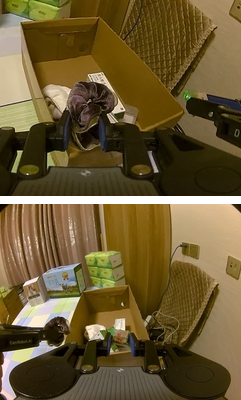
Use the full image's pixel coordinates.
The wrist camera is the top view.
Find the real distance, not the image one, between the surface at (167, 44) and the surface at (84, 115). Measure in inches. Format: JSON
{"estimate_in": 27.8}
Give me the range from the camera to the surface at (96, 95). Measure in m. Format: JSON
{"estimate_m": 0.165}
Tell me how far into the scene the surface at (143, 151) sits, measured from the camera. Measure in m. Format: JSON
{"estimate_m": 0.080}
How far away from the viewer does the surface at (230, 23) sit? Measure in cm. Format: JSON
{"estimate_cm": 59.3}
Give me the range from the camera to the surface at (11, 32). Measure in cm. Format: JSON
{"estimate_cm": 52.4}
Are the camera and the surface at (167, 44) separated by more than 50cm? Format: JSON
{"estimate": true}
